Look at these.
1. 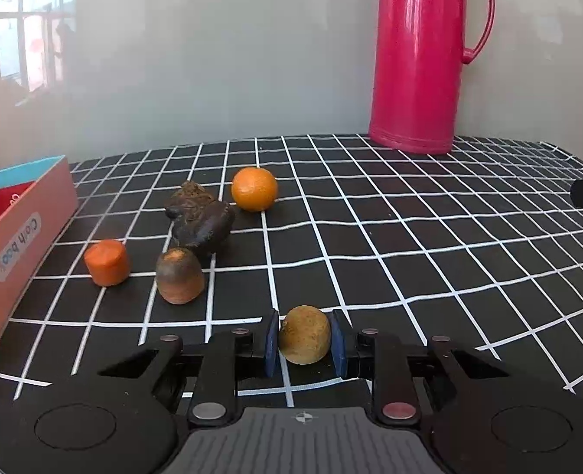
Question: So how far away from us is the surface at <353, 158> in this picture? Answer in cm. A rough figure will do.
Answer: roughly 40 centimeters

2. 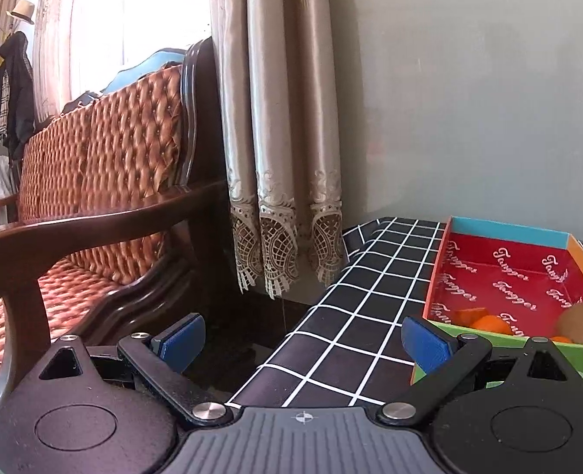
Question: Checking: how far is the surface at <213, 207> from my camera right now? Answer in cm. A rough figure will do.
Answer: roughly 63 centimeters

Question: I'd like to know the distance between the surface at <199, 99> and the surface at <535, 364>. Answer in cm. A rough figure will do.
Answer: roughly 68 centimeters

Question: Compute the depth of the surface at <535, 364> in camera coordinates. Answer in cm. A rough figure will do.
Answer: roughly 7 centimeters

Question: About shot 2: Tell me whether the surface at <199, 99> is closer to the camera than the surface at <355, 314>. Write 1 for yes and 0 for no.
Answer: 0

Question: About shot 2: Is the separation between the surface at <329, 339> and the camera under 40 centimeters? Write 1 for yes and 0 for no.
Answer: 1

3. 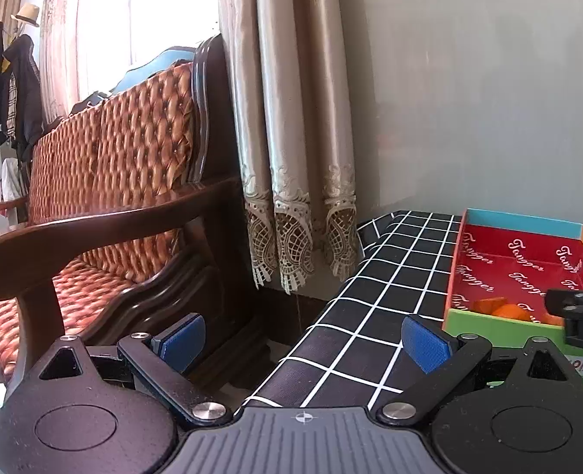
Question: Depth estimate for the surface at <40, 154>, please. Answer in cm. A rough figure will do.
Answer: roughly 127 centimeters

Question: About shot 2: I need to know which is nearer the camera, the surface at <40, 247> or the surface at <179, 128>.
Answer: the surface at <40, 247>

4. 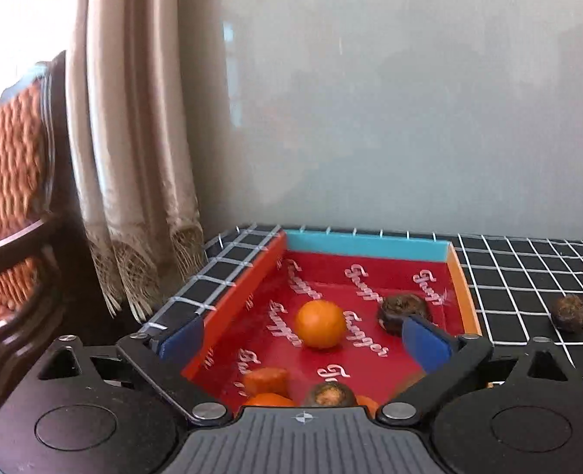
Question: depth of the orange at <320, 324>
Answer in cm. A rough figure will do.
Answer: roughly 24 centimeters

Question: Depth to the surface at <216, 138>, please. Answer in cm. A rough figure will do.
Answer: roughly 55 centimeters

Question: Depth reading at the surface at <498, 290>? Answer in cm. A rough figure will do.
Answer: roughly 30 centimeters

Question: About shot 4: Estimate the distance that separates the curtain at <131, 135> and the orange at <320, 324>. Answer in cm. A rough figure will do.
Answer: roughly 42 centimeters

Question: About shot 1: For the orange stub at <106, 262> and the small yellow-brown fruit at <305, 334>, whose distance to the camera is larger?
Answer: the orange stub

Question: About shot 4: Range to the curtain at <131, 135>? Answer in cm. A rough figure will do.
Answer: roughly 45 centimeters

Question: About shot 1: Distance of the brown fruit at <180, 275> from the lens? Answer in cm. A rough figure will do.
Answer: roughly 18 centimeters

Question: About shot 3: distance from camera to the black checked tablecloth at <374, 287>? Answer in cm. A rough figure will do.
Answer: roughly 33 centimeters

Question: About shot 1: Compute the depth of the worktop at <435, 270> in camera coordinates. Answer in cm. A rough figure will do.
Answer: roughly 22 centimeters

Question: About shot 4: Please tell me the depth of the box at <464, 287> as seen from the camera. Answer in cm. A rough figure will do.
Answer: roughly 21 centimeters

